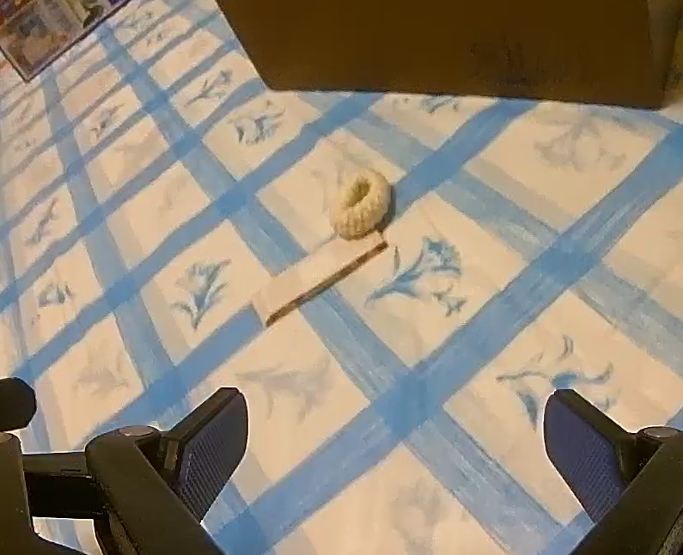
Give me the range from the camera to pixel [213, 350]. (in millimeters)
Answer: 398 millimeters
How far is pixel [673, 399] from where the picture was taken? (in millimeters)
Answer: 259 millimeters
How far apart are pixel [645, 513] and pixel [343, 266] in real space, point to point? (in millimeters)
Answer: 321 millimeters
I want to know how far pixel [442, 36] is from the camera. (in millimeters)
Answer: 405 millimeters
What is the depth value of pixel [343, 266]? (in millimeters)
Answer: 386 millimeters
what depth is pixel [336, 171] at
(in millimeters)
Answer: 451 millimeters
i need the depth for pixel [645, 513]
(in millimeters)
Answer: 69 millimeters
